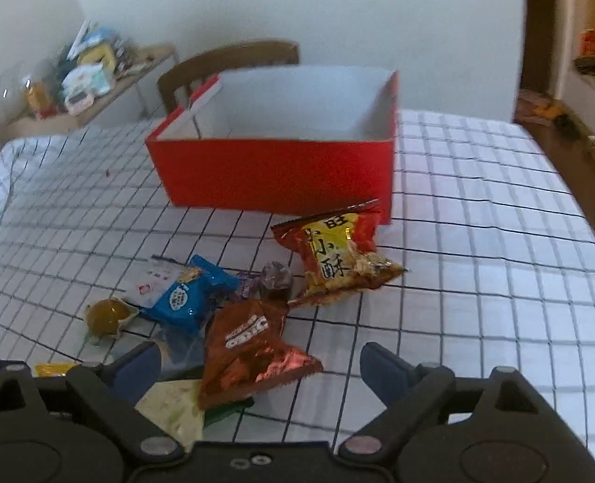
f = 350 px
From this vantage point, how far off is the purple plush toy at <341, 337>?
The camera can't see the purple plush toy from here.
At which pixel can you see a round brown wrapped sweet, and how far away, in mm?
<106, 315>, 297 millimeters
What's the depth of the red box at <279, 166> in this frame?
348 millimeters
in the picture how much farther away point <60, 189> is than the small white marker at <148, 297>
I don't see a small white marker.
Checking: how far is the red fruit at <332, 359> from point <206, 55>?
I can't spot any red fruit.
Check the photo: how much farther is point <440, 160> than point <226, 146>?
109 millimeters
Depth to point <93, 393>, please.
64 millimeters
